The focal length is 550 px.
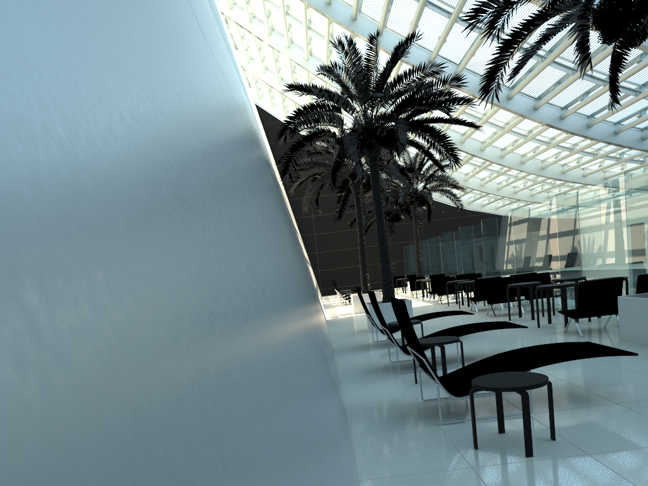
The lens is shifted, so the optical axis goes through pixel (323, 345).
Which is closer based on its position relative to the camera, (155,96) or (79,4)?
(79,4)

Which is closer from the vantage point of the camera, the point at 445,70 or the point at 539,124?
the point at 445,70

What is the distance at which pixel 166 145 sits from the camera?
3.60 ft

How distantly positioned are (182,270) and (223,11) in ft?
89.0

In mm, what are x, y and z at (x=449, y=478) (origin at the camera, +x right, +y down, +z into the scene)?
(851, 897, 3739)

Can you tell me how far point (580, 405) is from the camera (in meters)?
5.08

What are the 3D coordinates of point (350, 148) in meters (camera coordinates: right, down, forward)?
(0.55, -4.14, 11.57)

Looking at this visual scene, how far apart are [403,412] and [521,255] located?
11435 mm

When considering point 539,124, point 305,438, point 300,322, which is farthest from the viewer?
point 539,124

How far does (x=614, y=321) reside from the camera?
10.1 m

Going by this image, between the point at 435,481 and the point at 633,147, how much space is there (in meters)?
19.4

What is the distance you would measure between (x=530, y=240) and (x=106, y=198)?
1618cm

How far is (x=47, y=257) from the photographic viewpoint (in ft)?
1.45

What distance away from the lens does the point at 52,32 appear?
2.12 feet

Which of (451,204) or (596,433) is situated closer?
(596,433)

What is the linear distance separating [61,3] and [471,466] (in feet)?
12.2

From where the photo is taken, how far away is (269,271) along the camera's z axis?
2486 mm

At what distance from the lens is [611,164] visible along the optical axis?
22280mm

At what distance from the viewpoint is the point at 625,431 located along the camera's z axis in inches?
167

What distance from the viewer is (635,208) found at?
9.74 m

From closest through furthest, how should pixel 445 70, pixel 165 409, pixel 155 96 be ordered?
pixel 165 409, pixel 155 96, pixel 445 70

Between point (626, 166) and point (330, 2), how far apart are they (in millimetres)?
14088

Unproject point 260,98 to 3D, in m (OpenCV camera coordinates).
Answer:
(-4.10, -15.94, 35.56)
